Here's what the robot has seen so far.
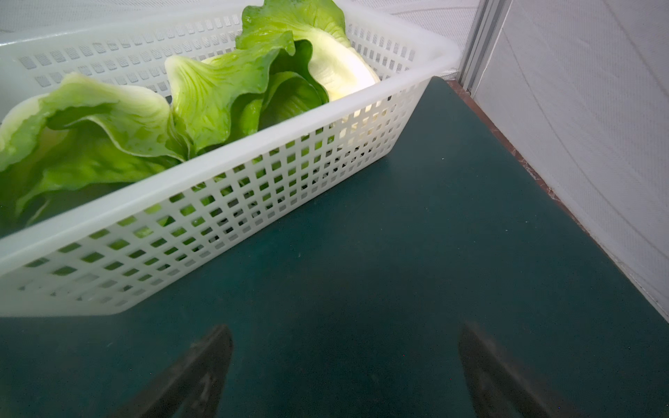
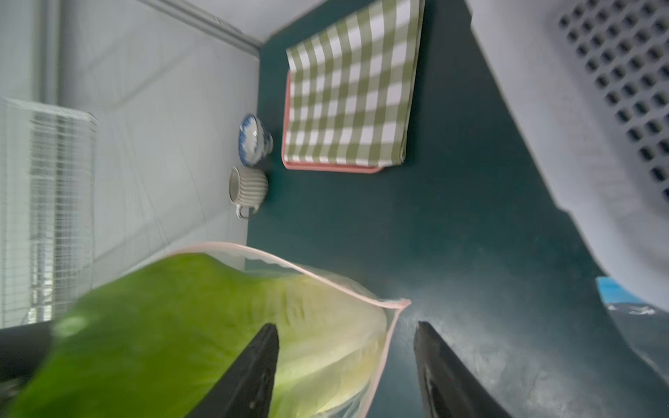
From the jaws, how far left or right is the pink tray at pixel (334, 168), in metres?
0.014 meters to the left.
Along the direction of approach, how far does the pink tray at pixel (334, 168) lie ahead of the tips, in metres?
0.349 meters.
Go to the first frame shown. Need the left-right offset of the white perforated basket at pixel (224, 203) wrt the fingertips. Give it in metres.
0.077 meters to the left.
